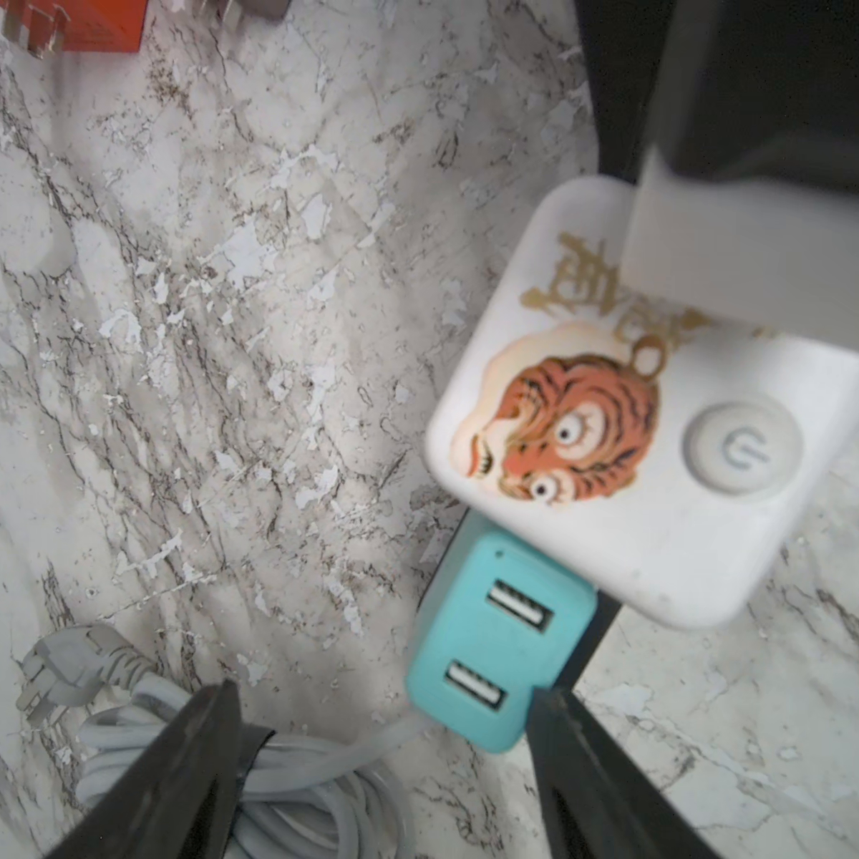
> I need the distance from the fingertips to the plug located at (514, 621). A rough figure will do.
0.03 metres
